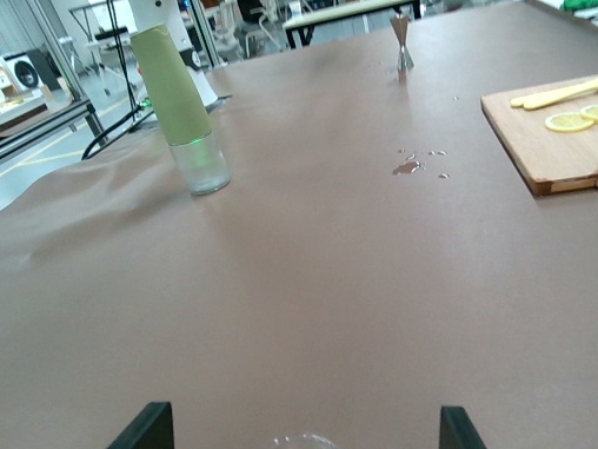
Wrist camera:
- Can you tell me if the cup is narrow enough for a gripper that opens to 28 millimetres?
- No
- The cup won't move. To reach it, does the jigger go up or down in the image?
- Down
- To put the jigger where the cup is, should it go right or left in the photo?
- Left
- To get the cup over to the jigger, would it have to move closer to the camera or farther from the camera?
- Farther
